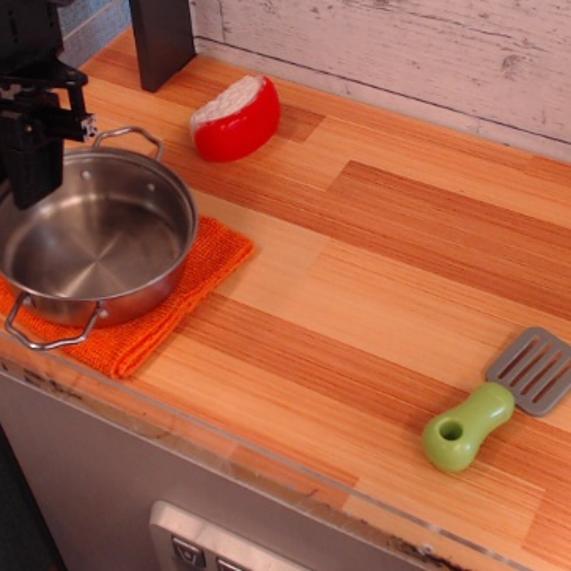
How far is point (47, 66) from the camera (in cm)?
42.0
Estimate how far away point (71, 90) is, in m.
0.410
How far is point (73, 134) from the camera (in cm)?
41.9
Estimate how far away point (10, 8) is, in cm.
41.3
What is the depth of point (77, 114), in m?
0.416
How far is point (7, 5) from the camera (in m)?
0.411
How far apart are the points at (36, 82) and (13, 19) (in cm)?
3.2
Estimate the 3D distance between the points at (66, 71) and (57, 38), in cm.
3.8
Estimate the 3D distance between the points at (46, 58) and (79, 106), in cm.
3.3
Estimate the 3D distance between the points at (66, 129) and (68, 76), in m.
0.024
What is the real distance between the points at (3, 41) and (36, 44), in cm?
2.0
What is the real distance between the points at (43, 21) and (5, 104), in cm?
4.1
